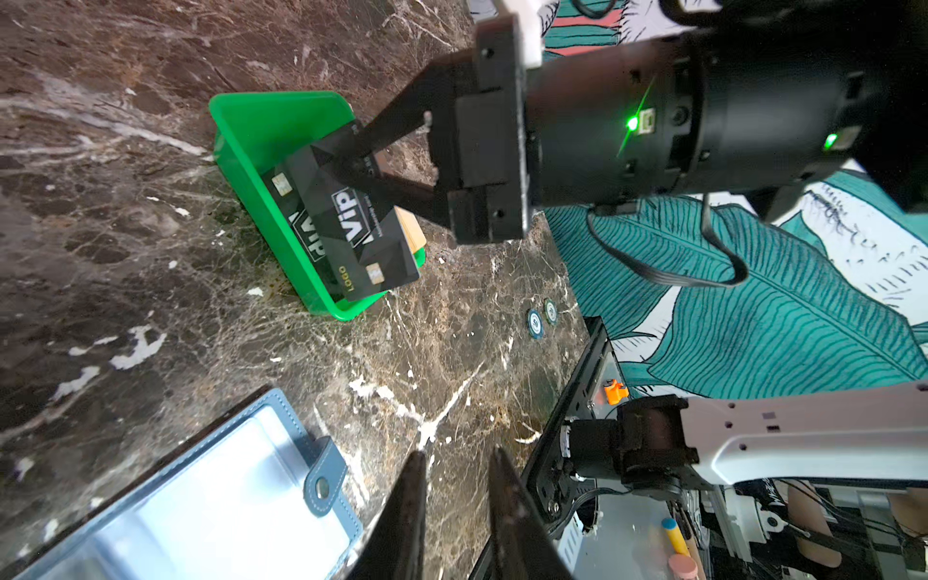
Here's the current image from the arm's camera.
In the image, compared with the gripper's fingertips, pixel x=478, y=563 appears lower.
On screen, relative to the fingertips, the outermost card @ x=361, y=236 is higher.
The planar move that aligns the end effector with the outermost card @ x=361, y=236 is 2.0 inches to the left and 0.9 inches up.
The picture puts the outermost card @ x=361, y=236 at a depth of 7.5 inches.
